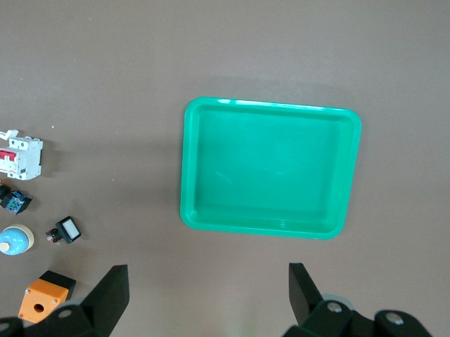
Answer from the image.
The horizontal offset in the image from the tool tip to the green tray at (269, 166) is ten centimetres to the right.
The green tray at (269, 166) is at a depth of fifty-five centimetres.
